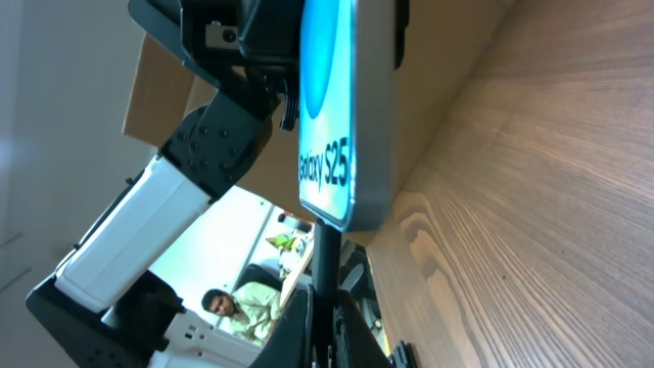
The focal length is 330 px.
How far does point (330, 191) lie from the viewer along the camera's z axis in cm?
6.7

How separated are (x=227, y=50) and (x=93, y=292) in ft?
0.894

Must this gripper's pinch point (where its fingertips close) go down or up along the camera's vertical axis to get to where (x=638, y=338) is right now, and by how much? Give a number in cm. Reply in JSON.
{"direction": "down", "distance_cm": 9.2}

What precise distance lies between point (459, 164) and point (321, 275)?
63.1 centimetres

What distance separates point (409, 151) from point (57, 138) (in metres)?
3.071

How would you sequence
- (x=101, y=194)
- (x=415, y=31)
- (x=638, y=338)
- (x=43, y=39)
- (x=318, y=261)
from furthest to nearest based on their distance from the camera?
(x=101, y=194), (x=43, y=39), (x=415, y=31), (x=638, y=338), (x=318, y=261)

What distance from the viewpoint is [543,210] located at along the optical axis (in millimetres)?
413

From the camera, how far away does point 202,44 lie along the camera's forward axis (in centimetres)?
14.3

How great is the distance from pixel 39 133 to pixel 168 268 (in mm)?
1576

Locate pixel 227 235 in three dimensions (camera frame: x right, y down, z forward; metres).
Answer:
(-0.925, 0.504, 3.176)

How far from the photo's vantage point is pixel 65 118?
8.739 feet

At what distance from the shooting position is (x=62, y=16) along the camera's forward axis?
2.414m

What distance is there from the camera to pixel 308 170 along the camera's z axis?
92 millimetres

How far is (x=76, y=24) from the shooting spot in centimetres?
243.6

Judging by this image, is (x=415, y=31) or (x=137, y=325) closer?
(x=137, y=325)

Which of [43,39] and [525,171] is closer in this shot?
[525,171]

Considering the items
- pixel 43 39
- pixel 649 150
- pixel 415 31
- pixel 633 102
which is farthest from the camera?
pixel 43 39

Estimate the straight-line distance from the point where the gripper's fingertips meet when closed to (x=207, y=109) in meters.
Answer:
0.184

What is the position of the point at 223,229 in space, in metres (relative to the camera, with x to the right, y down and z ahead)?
(-0.960, 0.443, 3.160)

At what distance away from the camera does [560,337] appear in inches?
12.81

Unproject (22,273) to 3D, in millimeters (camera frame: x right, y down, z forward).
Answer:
(-2844, 854, 3103)

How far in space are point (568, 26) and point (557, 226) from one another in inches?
13.82

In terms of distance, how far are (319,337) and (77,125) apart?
3.334m

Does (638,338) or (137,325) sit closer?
(638,338)

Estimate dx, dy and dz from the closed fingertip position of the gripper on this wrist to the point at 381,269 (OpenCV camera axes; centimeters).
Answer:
(13.8, 17.0, 69.4)

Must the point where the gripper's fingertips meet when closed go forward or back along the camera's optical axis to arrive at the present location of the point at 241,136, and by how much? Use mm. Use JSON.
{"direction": "forward", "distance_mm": 148}

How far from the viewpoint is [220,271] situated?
3.264 m
